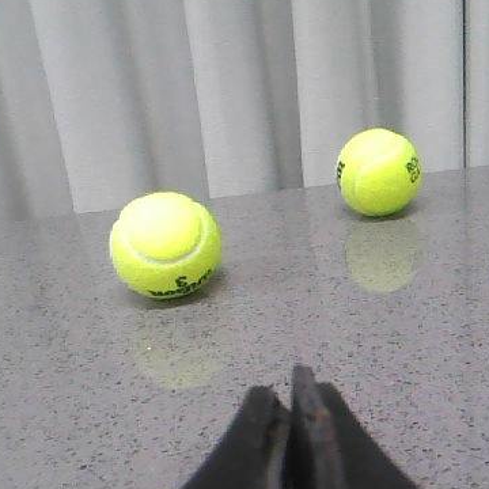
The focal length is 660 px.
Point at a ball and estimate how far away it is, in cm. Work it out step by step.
Location: (167, 243)
Edges: (109, 245), (222, 245)
Span in the image = 222 - 109 = 113 px
True span ≈ 7.2 cm
Distance = focal length × true span / span in the image = 660 × 7.2 / 113 = 42.1 cm
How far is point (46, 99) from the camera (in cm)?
64.8
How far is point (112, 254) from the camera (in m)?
0.430
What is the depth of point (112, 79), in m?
0.642
